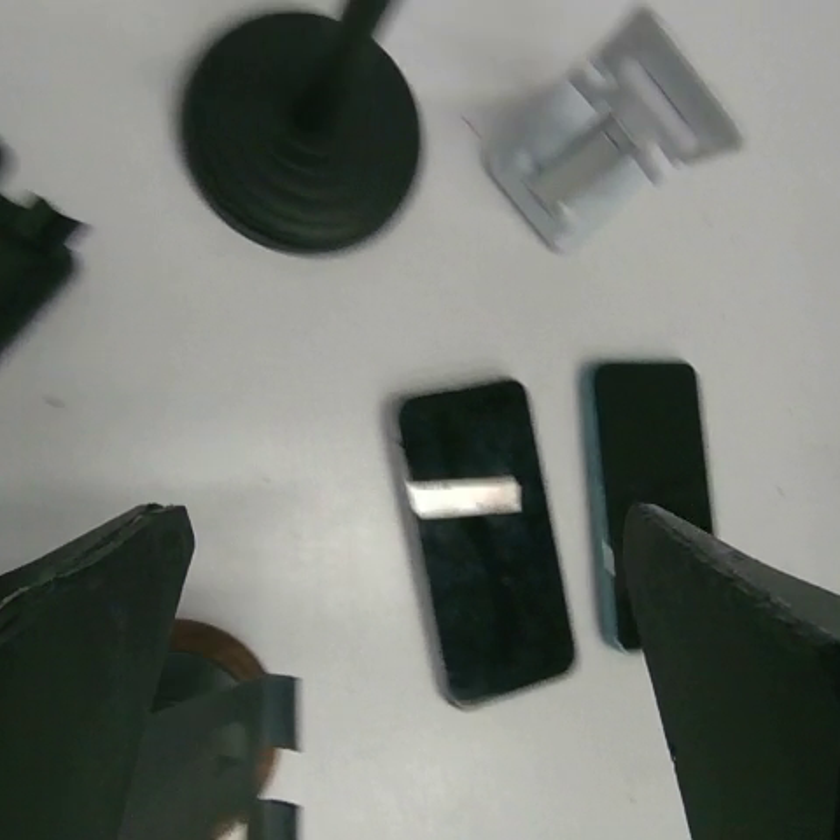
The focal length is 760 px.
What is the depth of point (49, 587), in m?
0.098
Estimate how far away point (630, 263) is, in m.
0.403
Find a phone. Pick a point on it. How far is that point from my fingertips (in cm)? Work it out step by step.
Where the fingertips would meet: pixel (401, 523), depth ≈ 14.9 cm
Phone: pixel (473, 482), depth ≈ 35.5 cm
Forward = object depth − fingertip depth = 35.5 − 14.9 = 20.6 cm
Right of the fingertips ≈ 3.1 cm
Down from the fingertips ≈ 0.6 cm
Straight-line distance = √(forward² + right² + down²) = √(20.6² + 3.1² + 0.6²) = 20.8 cm
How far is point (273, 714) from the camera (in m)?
0.261
